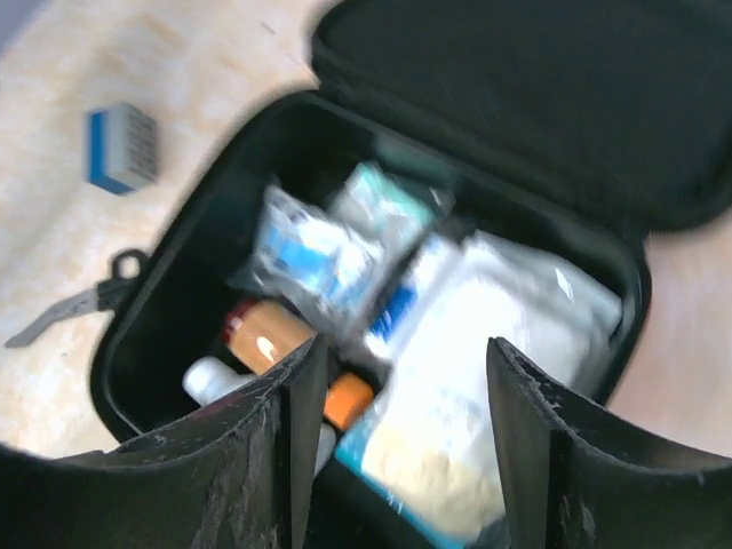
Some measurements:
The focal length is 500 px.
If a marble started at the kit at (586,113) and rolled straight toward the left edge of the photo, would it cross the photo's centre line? yes
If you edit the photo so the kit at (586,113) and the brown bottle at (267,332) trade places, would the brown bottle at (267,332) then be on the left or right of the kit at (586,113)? right
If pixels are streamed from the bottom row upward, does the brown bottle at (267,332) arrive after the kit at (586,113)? no
